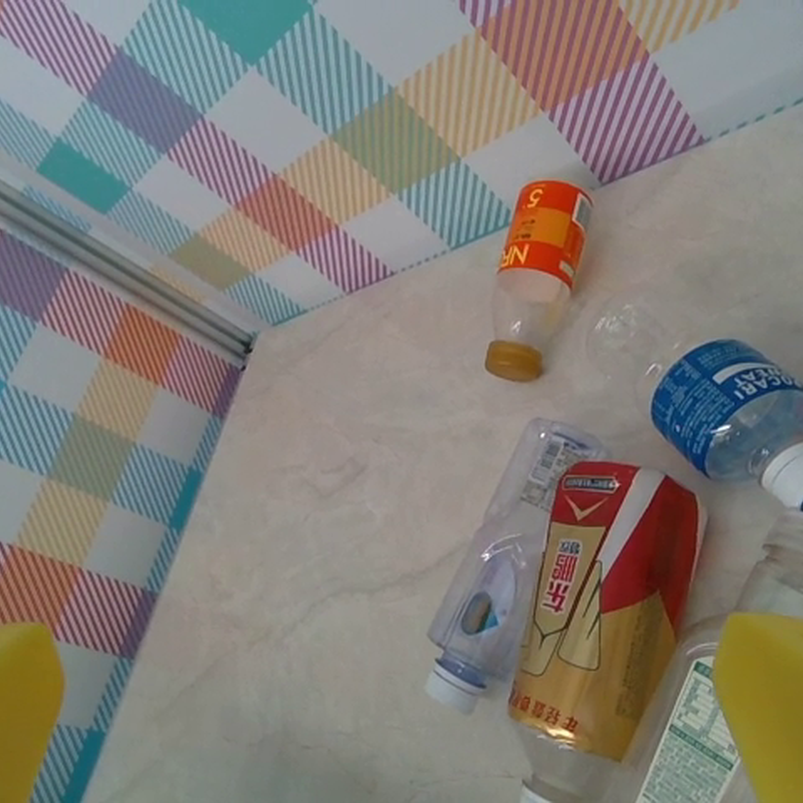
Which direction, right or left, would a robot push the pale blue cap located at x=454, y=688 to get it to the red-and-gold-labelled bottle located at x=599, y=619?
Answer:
right
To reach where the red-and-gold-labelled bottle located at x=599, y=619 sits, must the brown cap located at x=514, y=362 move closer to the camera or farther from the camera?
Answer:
closer
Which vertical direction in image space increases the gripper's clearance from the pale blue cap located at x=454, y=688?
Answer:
up
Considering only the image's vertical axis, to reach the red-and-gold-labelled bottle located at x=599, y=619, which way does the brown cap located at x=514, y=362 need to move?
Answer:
down
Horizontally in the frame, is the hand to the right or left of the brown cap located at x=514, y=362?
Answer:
left
